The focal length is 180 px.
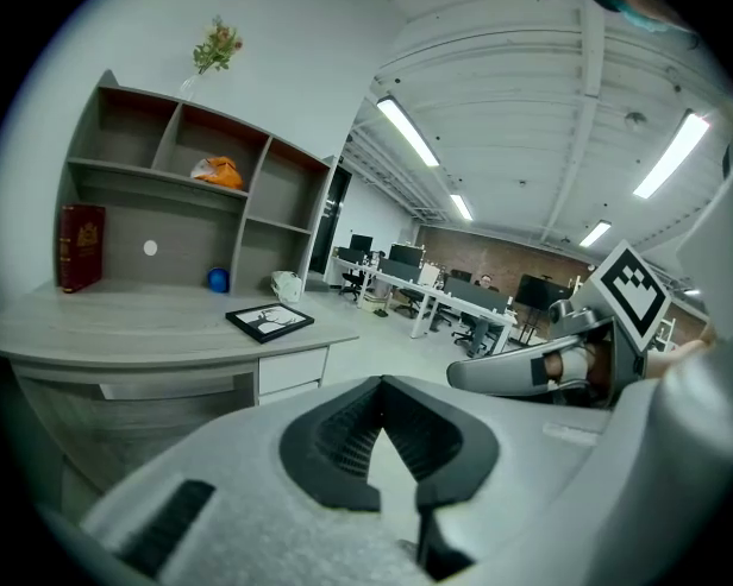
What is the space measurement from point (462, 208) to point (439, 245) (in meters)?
1.93

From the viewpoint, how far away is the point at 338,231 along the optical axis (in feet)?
12.82

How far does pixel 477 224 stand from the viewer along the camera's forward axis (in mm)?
4334

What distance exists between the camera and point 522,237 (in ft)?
12.13

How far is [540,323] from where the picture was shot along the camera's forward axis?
3.28m

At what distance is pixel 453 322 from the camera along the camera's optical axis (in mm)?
4006

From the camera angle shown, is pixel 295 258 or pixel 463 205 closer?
pixel 295 258

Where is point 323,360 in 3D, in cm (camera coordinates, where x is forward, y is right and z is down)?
(52.6, -13.4, 20.8)

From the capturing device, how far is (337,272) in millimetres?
4217

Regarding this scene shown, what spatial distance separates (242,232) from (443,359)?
236.1 centimetres

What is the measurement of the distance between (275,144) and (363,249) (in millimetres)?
3089

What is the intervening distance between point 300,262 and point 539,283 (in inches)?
201.84

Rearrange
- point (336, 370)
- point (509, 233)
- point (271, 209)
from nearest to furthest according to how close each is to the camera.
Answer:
1. point (271, 209)
2. point (336, 370)
3. point (509, 233)

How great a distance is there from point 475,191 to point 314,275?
385.7 centimetres

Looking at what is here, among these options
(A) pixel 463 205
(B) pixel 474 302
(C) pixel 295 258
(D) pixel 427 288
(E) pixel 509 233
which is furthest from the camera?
(E) pixel 509 233

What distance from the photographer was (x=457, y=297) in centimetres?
217.6

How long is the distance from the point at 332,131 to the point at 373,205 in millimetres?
3919

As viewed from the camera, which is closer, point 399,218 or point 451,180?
point 451,180

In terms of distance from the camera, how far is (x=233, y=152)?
1.485 feet

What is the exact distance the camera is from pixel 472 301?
6.668 ft

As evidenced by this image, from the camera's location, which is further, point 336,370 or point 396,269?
point 396,269

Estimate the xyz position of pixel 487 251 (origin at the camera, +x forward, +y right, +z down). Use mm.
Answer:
(4321, 3359, -1167)

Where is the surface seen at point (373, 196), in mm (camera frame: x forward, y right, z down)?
(4184, 147, -2434)
